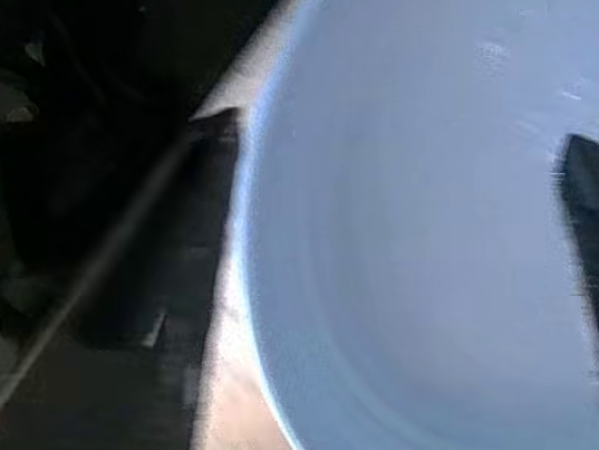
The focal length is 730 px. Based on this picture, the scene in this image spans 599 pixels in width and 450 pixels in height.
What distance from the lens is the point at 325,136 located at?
0.183m

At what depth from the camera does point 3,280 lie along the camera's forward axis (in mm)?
178

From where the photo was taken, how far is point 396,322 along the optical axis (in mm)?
199

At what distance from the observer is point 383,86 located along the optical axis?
18.7cm

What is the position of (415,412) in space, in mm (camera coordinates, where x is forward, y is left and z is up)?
(201, -32, -51)

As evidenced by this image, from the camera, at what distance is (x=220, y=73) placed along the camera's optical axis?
185 millimetres

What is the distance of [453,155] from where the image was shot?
0.648 ft

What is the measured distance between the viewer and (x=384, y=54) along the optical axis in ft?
0.606

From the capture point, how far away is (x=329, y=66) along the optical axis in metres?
0.179

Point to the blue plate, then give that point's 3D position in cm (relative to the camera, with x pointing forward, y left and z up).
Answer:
[511,94], at (20.0, -6.0, 3.7)

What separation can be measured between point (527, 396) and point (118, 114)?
0.467 feet

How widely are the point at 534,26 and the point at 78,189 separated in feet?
0.428

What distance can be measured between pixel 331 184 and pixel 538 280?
73 mm

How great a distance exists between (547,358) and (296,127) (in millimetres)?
107

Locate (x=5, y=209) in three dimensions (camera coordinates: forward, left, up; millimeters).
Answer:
(176, 70, 4)
